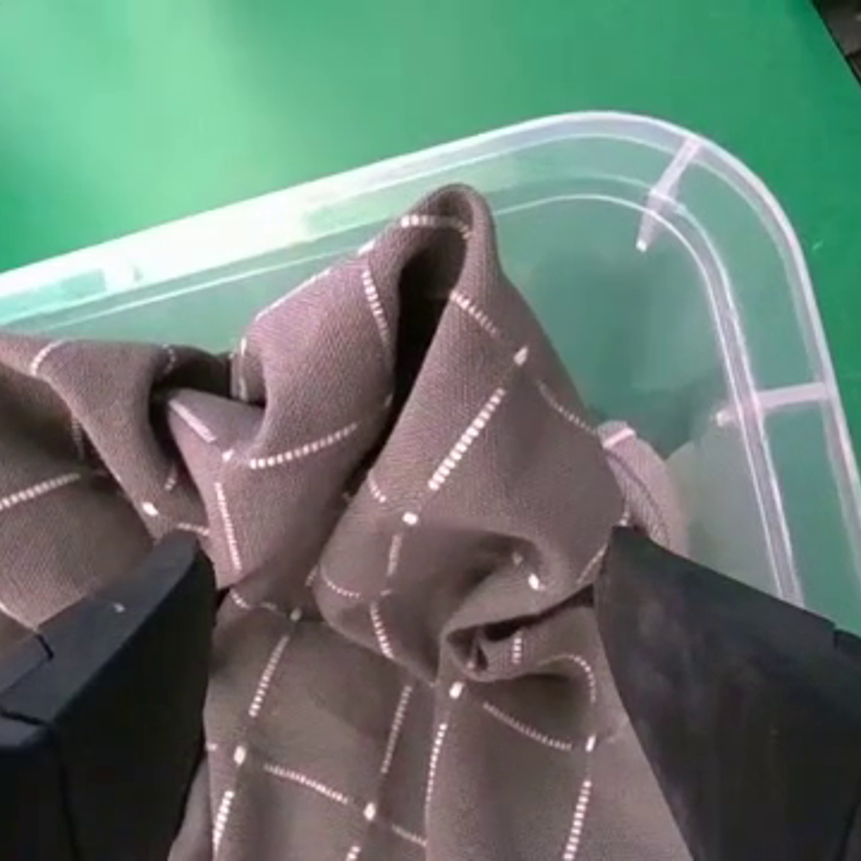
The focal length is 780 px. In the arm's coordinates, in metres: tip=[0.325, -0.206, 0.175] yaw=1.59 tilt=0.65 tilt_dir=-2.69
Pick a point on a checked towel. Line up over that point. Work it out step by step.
Checked towel: pixel (374, 455)
Spot straight below the gripper: (449, 586)
Gap right in the picture: about -0.011 m
Gap up in the picture: about 0.023 m
Picture right, in the arm's axes = (cos(yaw), sin(yaw)) = (cos(1.59), sin(1.59)) = (-0.019, 1.000)
Picture up, in the arm's axes = (-sin(yaw), cos(yaw)) = (-1.000, -0.019)
Move = gap right * picture right + gap up * picture up = -0.011 * (-0.019, 1.000) + 0.023 * (-1.000, -0.019) = (-0.023, -0.011) m
New position = tip + move = (0.325, -0.206) + (-0.023, -0.011) = (0.302, -0.217) m
Distance to move = sqrt((-0.023)^2 + (-0.011)^2) = 0.025 m
Lined up before moving (within 0.02 m)? 0.025 >= 0.02, so no
